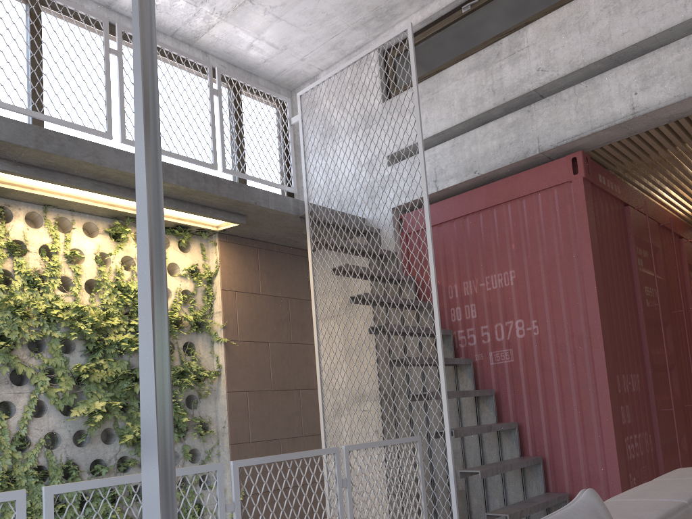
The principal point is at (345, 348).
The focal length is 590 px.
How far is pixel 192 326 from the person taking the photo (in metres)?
5.74

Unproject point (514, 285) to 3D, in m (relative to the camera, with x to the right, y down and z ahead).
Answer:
(1.49, -0.56, 5.23)

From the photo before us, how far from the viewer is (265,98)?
6.83 metres

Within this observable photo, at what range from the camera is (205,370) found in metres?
5.72

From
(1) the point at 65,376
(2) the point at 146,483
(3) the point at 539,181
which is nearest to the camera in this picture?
(2) the point at 146,483

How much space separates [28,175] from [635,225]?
5179mm

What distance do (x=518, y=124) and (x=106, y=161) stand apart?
11.0ft

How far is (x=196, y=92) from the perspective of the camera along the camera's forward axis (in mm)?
6164

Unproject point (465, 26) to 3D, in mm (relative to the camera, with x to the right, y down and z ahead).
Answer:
(1136, -3050, 5612)

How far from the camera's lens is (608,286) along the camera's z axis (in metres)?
5.01

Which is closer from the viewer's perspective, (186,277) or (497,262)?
(497,262)

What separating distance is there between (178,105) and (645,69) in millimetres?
4233

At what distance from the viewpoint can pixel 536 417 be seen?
5.04 m

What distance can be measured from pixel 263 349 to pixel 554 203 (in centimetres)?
309

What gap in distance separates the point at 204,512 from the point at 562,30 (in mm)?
5232

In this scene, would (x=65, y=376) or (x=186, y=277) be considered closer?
(x=65, y=376)

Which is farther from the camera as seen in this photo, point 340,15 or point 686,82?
point 340,15

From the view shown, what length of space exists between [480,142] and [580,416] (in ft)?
8.43

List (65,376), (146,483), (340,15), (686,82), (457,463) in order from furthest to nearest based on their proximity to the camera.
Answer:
(340,15) → (457,463) → (65,376) → (686,82) → (146,483)

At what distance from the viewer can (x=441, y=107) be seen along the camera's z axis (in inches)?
223

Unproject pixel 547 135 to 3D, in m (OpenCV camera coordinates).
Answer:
(1.67, -1.77, 4.92)

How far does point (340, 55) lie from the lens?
6.53 m

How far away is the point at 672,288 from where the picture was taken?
21.2 feet
